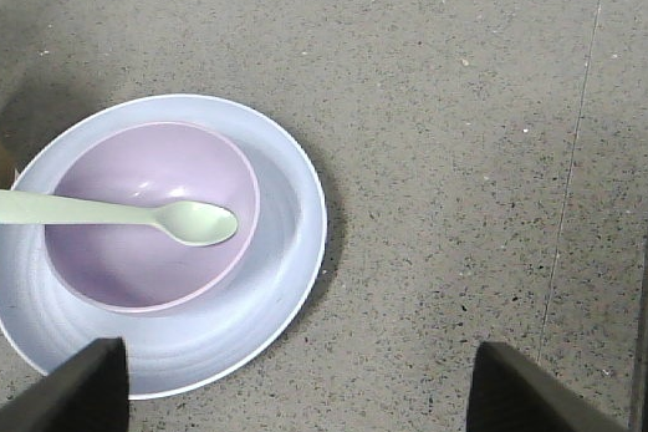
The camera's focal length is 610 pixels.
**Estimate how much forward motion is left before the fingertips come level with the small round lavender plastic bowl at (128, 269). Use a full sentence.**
Looking down the gripper's axis, the fingertips are behind the small round lavender plastic bowl at (128, 269) by 26.6 cm.

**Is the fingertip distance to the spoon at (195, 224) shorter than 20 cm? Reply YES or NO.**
NO

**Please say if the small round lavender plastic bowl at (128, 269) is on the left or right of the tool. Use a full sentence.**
Relative to the end effector, the small round lavender plastic bowl at (128, 269) falls on the left.

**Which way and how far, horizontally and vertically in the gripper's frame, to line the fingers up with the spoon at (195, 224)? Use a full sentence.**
The in-plane displacement from the gripper axis to the spoon at (195, 224) amounts to 6.9 cm left and 7.3 cm down.

